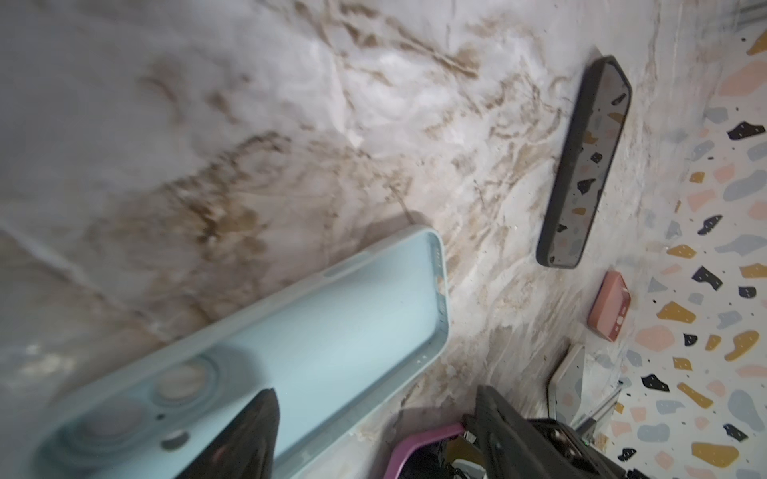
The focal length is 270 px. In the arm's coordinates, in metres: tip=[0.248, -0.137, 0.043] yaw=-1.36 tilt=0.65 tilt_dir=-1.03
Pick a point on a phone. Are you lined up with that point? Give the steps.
Phone: at (603, 102)
Spot straight below the gripper: (329, 354)
Error right in the picture ≈ 0.224 m
Error up in the picture ≈ 0.122 m
Picture right, in the arm's axes = (cos(yaw), sin(yaw)) = (cos(-1.36), sin(-1.36)) = (0.209, -0.978)
Picture up, in the arm's axes = (-sin(yaw), cos(yaw)) = (0.978, 0.209)
Move = error right × picture right + error up × picture up = 0.224 × (0.209, -0.978) + 0.122 × (0.978, 0.209) = (0.166, -0.194) m
New position = tip + move = (0.248, -0.137) + (0.166, -0.194) = (0.414, -0.331) m
Distance to move = √(0.166² + (-0.194)²) = 0.255 m
Lined up (within 0.02 m)? 0.255 ≥ 0.02, so no
